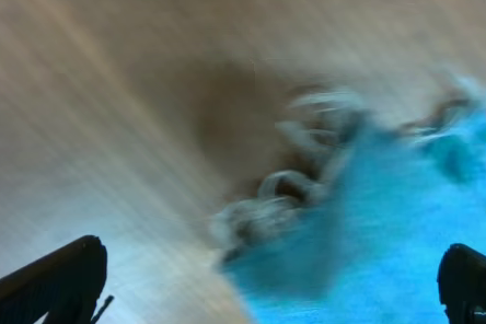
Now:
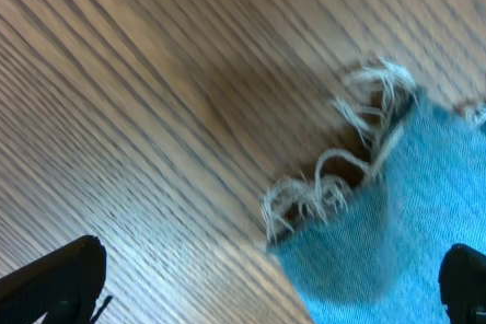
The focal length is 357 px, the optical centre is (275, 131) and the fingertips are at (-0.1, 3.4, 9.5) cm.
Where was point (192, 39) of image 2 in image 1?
[149, 63]
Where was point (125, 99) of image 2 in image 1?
[81, 116]
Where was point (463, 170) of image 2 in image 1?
[404, 189]
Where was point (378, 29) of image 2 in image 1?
[324, 55]
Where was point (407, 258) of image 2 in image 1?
[350, 275]
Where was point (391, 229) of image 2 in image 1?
[337, 247]
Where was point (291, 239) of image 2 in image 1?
[243, 255]
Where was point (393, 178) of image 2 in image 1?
[340, 198]
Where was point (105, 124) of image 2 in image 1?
[61, 140]
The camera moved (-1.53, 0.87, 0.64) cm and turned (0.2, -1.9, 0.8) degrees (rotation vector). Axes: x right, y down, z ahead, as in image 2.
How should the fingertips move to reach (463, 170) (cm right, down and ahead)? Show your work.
Match in image 1: (404, 189)
Lens distortion: small
With the camera's turn undone = (404, 189) rotated by (-0.2, 1.9, -0.8) degrees = (418, 189)
Shift in x = 418 − 463 = -45 px
Pixels from centre = 418 − 275 = 143 px
Depth = (focal length × move right − pixels from centre × move ahead) / shift = (357 × (-1.53) − 143 × 0.64) / (-45) = (-546.21 − 91.52) / (-45) = -637.73 / (-45) = 14.2 cm
Right of the camera = (x − centre x) × depth / focal length = (463 − 275) × 14.2 / 357 = 7.5 cm
Down from the camera = (y − centre y) × depth / focal length = (170 − 131) × 14.2 / 357 = 1.6 cm
From the fingertips = (right, down, depth) − fingertips = (7.5, 1.6, 14.2) − (-0.1, 3.4, 9.5) = (7.6, -1.8, 4.7) cm
Would the fingertips close on that exact spot? no
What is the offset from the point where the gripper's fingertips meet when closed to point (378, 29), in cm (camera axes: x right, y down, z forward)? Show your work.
Match in image 1: (324, 55)
Lens distortion: small
With the camera's turn undone = (324, 55) rotated by (-0.2, 1.9, -0.8) degrees = (335, 55)
Shift in x = 335 − 378 = -43 px
Pixels from centre = 335 − 275 = 60 px
Depth = (focal length × move right − pixels from centre × move ahead) / shift = (357 × (-1.53) − 60 × 0.64) / (-43) = (-546.21 − 38.4) / (-43) = -584.61 / (-43) = 13.6 cm
Right of the camera = (x − centre x) × depth / focal length = (378 − 275) × 13.6 / 357 = 3.9 cm
Down from the camera = (y − centre y) × depth / focal length = (29 − 131) × 13.6 / 357 = -3.9 cm
From the fingertips = (right, down, depth) − fingertips = (3.9, -3.9, 13.6) − (-0.1, 3.4, 9.5) = (4.0, -7.3, 4.1) cm
Would the fingertips close on that exact spot? no
